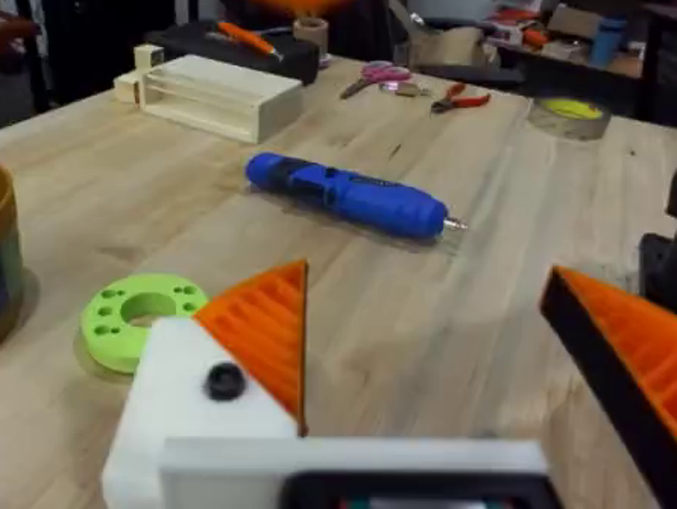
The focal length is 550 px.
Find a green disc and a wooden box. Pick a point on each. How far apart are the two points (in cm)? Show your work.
Green disc: pixel (143, 297), depth ≈ 40.1 cm
Wooden box: pixel (239, 101), depth ≈ 66.9 cm
Difference across the image ≈ 21.4 cm
Depth difference = 66.9 − 40.1 = 26.8 cm
Total distance = √(difference across the image² + depth difference²) = √(21.4² + 26.8²) = 34.3 cm
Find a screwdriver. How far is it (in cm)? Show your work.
Pixel: (390, 205)
Opposite edges: (247, 170), (466, 227)
Size in pixels = √((466 − 247)² + (227 − 170)²) = 226 px
Actual size ≈ 22.5 cm
Distance from the camera = focal length × actual size / size in pixels = 550 × 22.5 / 226 = 54.8 cm
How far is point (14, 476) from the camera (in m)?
0.298
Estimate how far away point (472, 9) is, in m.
2.368
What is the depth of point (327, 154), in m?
0.668
